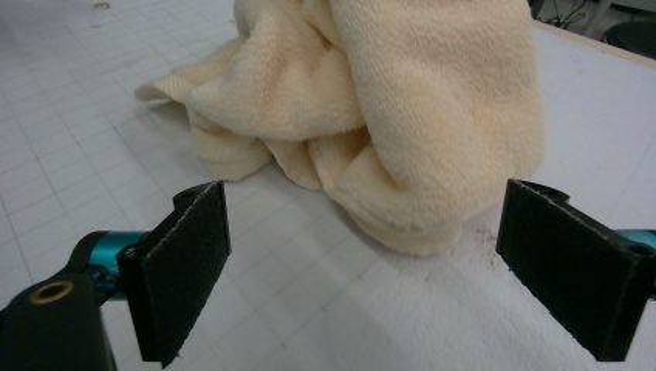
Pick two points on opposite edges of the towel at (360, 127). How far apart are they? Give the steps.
True size ≈ 17.9 cm
Endpoints: (191, 127), (542, 127)
Size in pixels = 542 - 191 = 351 px
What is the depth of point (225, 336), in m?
0.14
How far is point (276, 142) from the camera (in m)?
0.18
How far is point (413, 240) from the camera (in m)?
0.15
